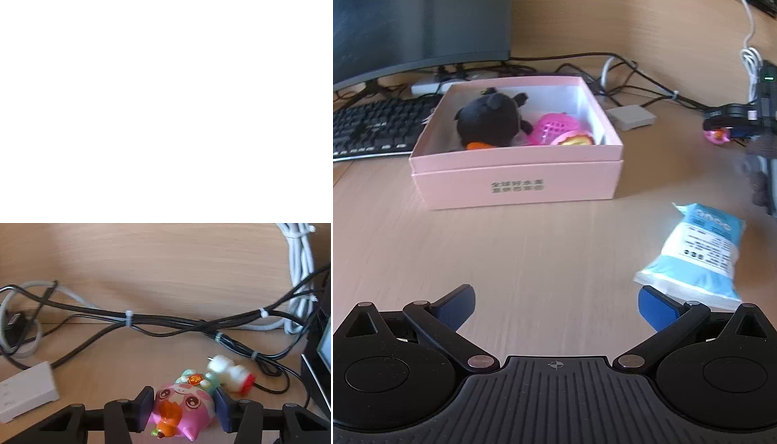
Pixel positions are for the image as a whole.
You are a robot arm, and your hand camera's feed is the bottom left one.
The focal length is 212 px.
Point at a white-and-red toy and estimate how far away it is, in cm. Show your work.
Pixel: (232, 374)
Endpoints: (212, 358), (249, 390)
Span in pixels = sqrt((249 - 212)^2 + (390 - 358)^2) = 49 px
Real span: about 4.7 cm
Depth = focal length * real span / span in pixels = 212 * 4.7 / 49 = 20.3 cm
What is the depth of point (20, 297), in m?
0.247
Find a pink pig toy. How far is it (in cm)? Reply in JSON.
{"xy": [184, 406], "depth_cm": 11.7}
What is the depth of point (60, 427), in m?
0.071
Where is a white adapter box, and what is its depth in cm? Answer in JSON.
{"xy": [24, 391], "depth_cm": 16.4}
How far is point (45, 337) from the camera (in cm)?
25.7
